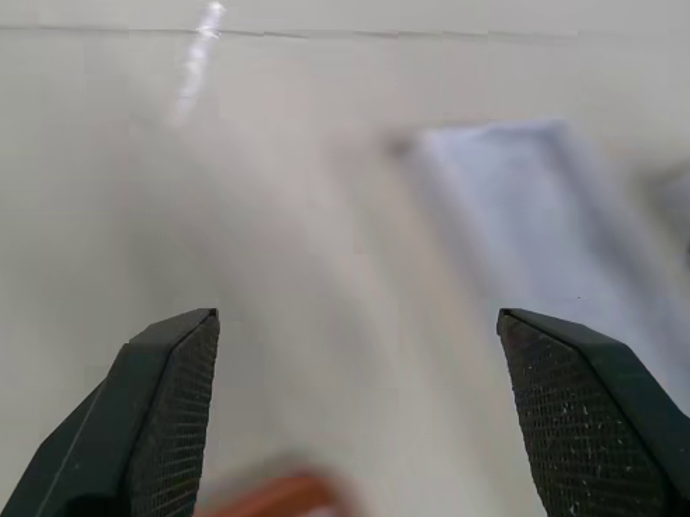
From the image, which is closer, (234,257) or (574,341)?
(574,341)

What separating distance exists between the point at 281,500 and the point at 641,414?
9.2cm

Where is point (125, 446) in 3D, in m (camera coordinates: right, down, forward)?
(-0.024, 0.021, 0.059)

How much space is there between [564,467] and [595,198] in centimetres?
23.7

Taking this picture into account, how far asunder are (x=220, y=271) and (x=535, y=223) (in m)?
0.150

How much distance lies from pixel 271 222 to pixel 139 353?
4.78 inches

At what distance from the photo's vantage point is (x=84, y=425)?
6.2 cm

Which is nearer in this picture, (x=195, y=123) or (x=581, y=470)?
(x=581, y=470)

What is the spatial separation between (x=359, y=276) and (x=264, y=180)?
0.160ft

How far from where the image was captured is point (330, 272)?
0.192 meters

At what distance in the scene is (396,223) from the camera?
0.217 metres

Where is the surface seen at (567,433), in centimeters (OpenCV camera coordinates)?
(3.1, 2.5, 7.8)

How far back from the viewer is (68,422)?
6.3 centimetres

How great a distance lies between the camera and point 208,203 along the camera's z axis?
18.3 centimetres

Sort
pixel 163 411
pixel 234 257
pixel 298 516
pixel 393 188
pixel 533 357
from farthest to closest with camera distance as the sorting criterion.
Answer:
pixel 393 188 > pixel 234 257 > pixel 298 516 > pixel 533 357 > pixel 163 411

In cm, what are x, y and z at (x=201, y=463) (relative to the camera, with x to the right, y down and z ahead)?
(-2.3, 3.2, 8.4)

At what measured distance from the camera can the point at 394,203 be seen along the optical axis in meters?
0.222

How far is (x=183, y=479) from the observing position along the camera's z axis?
74 mm

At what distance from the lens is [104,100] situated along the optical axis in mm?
185

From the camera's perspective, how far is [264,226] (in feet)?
0.620

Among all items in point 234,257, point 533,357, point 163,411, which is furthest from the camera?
point 234,257

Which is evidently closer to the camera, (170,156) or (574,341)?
(574,341)

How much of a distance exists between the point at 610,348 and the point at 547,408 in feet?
0.044
